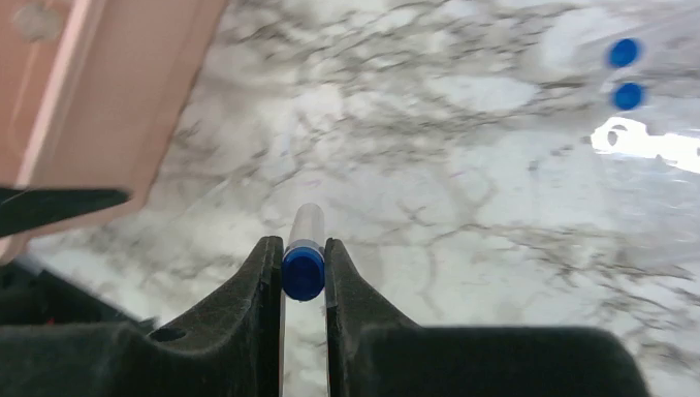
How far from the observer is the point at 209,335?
70 mm

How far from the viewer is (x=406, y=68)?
33.8 centimetres

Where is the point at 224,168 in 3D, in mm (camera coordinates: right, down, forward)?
(-115, -28, 403)

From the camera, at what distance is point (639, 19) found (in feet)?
0.93

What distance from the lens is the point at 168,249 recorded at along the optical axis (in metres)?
0.43

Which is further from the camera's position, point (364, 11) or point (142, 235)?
point (142, 235)

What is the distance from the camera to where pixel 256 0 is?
383 millimetres

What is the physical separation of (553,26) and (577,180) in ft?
0.34

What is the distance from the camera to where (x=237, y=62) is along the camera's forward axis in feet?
1.29

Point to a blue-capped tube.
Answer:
(305, 269)

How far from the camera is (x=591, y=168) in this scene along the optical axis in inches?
11.70

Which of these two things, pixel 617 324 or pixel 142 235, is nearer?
pixel 617 324

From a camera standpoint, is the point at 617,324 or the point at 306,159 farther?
the point at 306,159

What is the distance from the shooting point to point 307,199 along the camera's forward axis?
1.227 feet

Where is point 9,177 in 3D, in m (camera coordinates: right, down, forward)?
(-0.324, -0.020, 0.401)

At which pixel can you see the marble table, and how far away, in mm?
(459,197), 329 mm

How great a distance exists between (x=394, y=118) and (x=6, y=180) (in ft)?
1.19

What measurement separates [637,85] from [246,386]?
30.7cm

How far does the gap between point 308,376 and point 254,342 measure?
333mm
